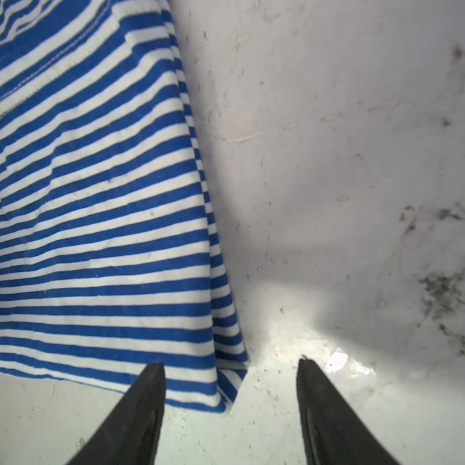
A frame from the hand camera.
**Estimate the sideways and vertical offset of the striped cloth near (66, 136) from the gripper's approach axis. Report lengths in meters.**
The gripper should go 0.083 meters left and 0.065 meters up.

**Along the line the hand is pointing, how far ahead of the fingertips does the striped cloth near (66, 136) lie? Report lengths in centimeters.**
It's 8.0 centimeters.

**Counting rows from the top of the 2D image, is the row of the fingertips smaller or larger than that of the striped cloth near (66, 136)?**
The row number is larger for the fingertips.

